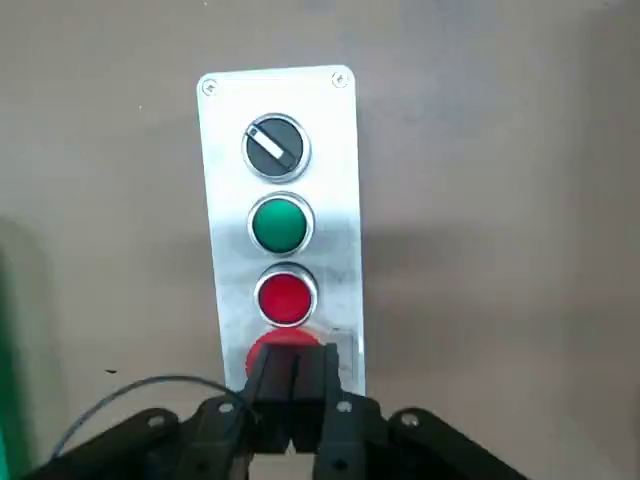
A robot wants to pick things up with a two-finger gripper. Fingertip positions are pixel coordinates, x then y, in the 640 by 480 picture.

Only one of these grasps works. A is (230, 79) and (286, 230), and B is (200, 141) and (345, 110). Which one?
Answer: B

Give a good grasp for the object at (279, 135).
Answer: [[233, 187], [321, 109]]

